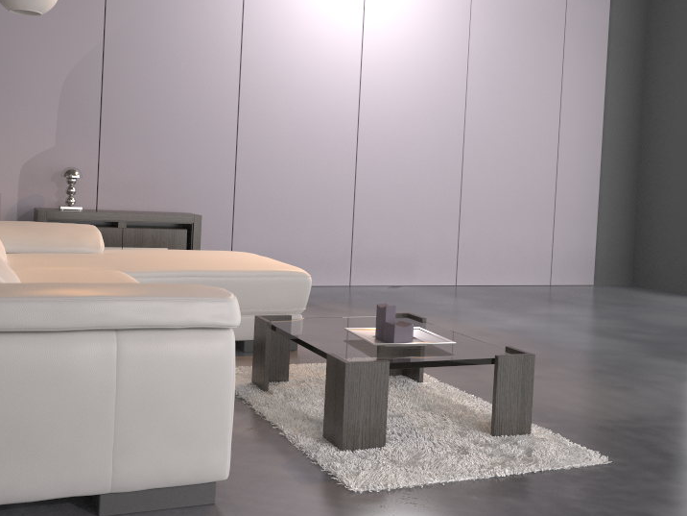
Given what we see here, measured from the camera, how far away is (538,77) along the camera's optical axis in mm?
7453

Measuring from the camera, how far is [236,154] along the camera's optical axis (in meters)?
6.44

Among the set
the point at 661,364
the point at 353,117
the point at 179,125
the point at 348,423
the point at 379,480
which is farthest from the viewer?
the point at 353,117

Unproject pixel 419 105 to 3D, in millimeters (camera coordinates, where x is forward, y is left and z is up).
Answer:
(7009, -636, 1271)

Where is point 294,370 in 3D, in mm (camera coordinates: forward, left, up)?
(3680, 211, -479)

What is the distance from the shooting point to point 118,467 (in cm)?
205

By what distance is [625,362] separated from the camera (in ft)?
14.0

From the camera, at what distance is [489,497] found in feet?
7.62

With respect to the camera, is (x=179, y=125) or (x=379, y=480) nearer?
(x=379, y=480)

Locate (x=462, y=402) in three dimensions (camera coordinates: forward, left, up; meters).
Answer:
(3.27, -0.46, -0.55)

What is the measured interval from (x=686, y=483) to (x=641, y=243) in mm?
5856

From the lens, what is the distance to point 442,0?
7.00 metres

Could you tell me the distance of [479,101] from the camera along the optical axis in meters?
7.23

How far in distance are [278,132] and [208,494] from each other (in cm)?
464

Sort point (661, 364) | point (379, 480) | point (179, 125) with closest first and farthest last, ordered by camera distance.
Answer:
point (379, 480), point (661, 364), point (179, 125)

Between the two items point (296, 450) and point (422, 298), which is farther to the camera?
point (422, 298)

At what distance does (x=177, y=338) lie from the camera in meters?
2.09

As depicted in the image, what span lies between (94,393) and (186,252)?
8.64 ft

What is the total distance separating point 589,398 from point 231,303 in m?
1.93

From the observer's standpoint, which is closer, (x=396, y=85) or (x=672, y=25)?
(x=396, y=85)

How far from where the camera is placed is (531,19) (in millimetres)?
7365

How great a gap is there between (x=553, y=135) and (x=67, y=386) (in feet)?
20.7

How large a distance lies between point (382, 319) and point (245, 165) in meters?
3.66
